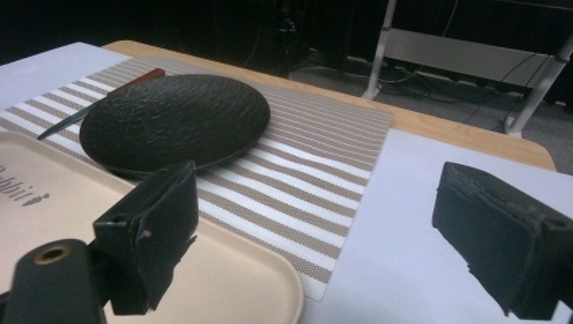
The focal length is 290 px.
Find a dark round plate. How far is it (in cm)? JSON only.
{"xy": [185, 118], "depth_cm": 35.7}
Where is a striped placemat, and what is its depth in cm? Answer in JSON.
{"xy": [281, 196], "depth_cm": 27.8}
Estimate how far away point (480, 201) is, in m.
0.075
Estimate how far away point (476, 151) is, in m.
0.343
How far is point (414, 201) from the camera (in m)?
0.280
